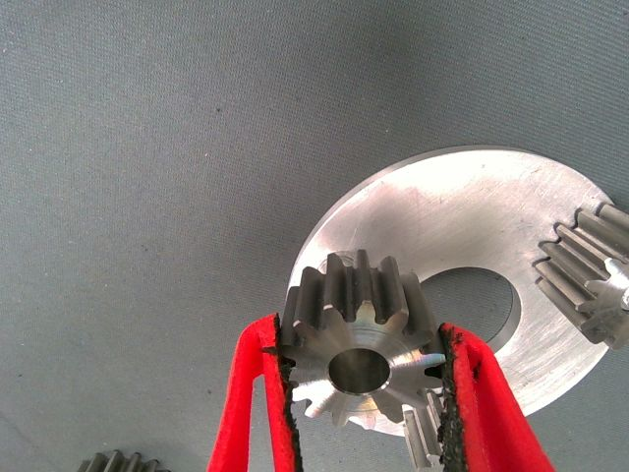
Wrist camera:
- Work out how far the spot at pixel <87, 249> is from the camera's viewpoint. (in m)
- 0.148 m
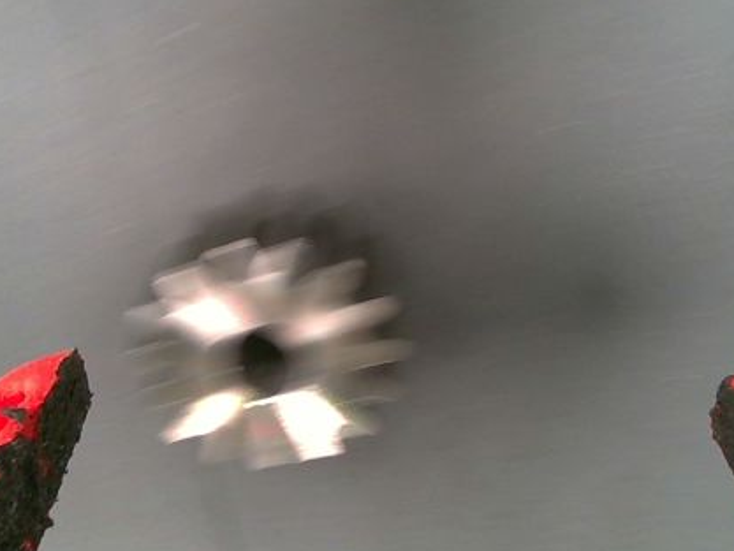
- Work out how far the spot at pixel <333, 212> is from the camera's viewpoint. (in m)
- 0.153 m
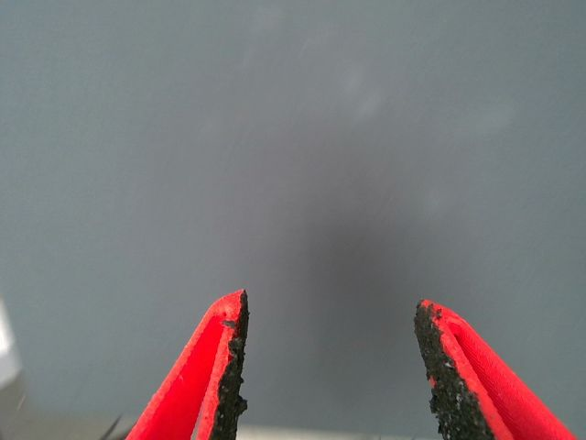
- Work out how far the spot at pixel <213, 43> is from the camera's viewpoint. (in m)
- 0.262 m
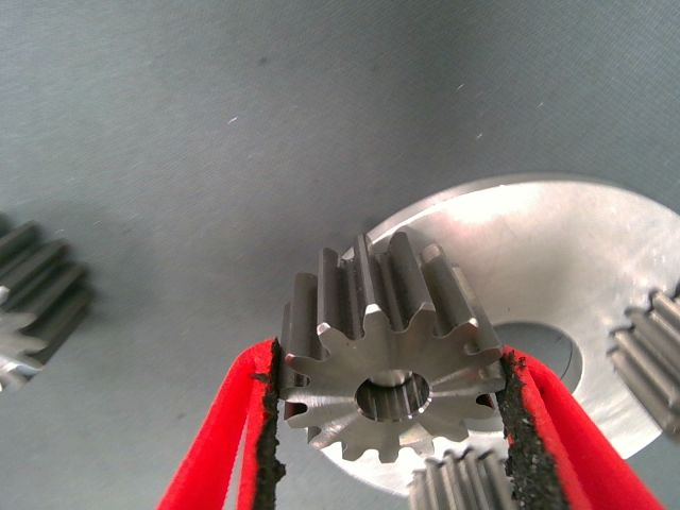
- Work out how far the spot at pixel <554, 94> is from the camera's viewpoint. (in m)
- 0.103 m
